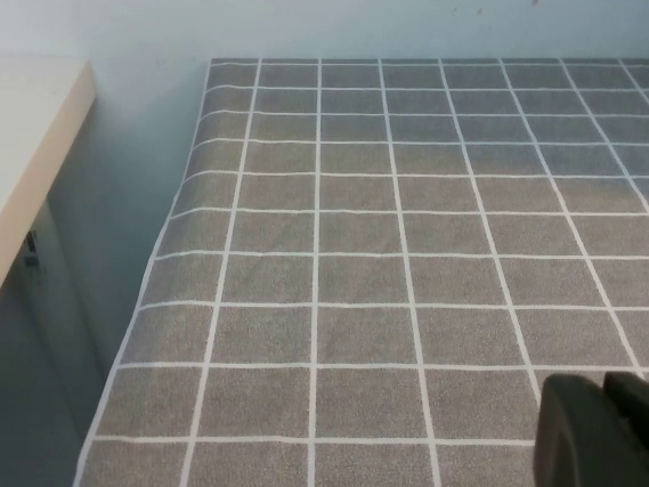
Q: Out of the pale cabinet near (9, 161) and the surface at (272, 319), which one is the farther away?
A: The pale cabinet near (9, 161)
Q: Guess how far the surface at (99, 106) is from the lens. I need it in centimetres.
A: 66.0 centimetres
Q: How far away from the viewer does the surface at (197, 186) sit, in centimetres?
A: 47.1 centimetres
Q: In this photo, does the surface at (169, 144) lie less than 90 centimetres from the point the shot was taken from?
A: Yes
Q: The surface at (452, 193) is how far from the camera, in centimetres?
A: 47.0 centimetres
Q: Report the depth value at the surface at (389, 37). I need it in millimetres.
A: 621 millimetres
